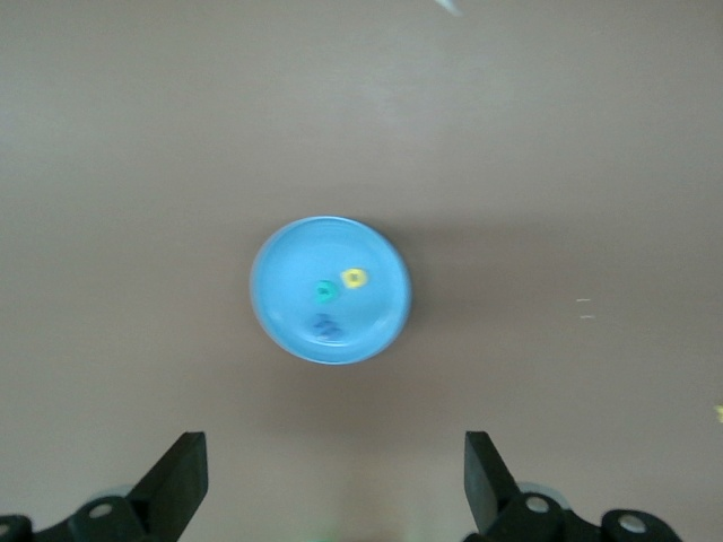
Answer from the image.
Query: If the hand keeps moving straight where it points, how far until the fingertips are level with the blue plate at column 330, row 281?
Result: 40.7 cm.
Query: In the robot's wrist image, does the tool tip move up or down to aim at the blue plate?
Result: Up.
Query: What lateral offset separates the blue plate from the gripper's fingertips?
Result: Left: 3.5 cm.
